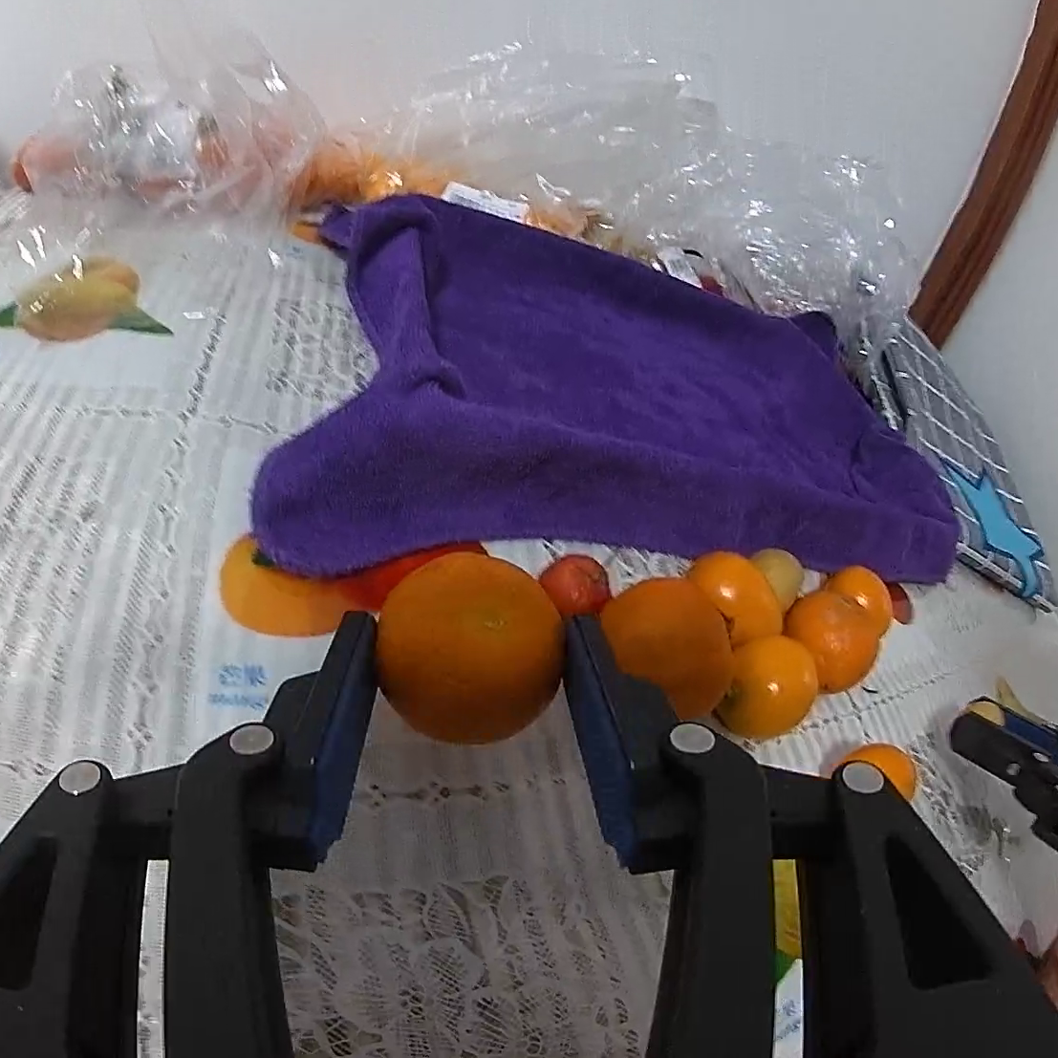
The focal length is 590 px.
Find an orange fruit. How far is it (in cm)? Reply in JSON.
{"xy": [470, 633], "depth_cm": 10.5}
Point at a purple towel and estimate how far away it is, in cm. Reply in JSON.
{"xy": [555, 387], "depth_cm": 26.9}
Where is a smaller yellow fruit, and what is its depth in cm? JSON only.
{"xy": [784, 572], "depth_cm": 19.5}
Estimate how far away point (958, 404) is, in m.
0.45
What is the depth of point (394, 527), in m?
0.17
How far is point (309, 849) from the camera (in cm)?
6.3
